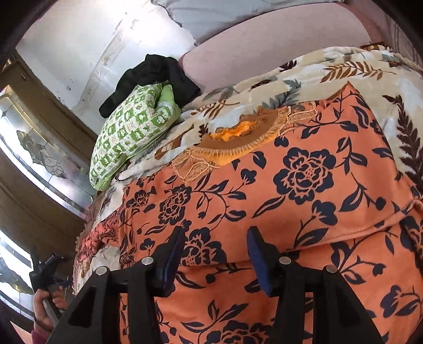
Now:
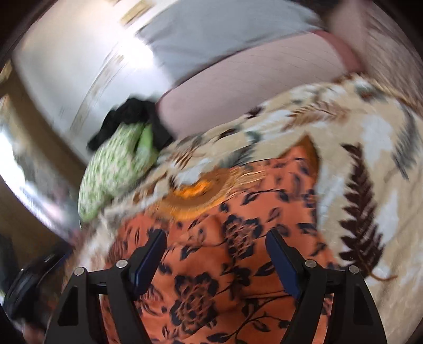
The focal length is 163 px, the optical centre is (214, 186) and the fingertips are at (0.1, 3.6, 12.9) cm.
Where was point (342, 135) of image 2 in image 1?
[381, 88]
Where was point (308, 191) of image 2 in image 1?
[374, 121]
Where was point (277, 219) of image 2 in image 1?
[349, 148]
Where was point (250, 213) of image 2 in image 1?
[315, 145]
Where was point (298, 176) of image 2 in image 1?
[359, 109]
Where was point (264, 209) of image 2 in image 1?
[331, 140]
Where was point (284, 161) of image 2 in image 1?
[340, 97]
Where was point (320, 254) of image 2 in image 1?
[402, 179]
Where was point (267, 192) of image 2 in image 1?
[329, 124]
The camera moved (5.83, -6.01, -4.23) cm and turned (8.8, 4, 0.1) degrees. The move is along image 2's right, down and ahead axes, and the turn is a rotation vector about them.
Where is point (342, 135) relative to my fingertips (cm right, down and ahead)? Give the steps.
Match in image 1: (381, 88)
Lens distortion: too large to triangulate
Depth by eye ≈ 20.5 cm
Right of the camera ≈ 22.1 cm
Down from the camera ≈ -8.8 cm
From the fingertips = (right, down, depth) - fingertips = (22.1, -8.8, 20.5) - (0.1, 3.6, 12.9) = (22.0, -12.4, 7.6) cm
Between the fingers? no
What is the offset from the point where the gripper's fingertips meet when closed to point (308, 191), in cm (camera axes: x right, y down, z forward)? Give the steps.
Match in image 1: (374, 121)
Lens distortion: too large to triangulate
Depth by eye ≈ 16.3 cm
Right of the camera ≈ 10.7 cm
Down from the camera ≈ 0.6 cm
From the fingertips = (right, down, depth) - fingertips = (10.7, 0.6, 16.3) - (0.1, 3.6, 12.9) = (10.6, -3.0, 3.4) cm
Between the fingers? no
